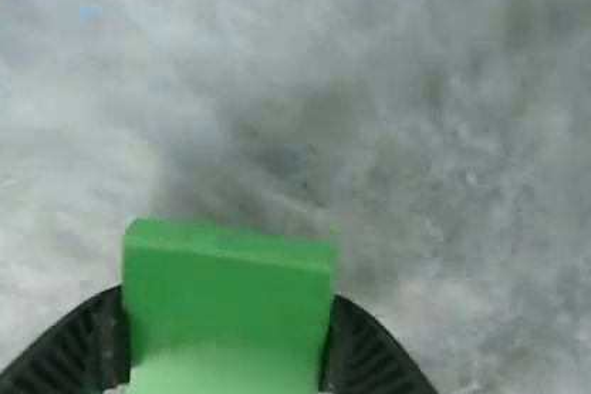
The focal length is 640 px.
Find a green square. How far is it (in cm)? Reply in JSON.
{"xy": [229, 319], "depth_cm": 11.3}
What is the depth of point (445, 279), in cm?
13.3
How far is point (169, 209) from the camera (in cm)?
12.8
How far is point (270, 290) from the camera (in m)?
0.110
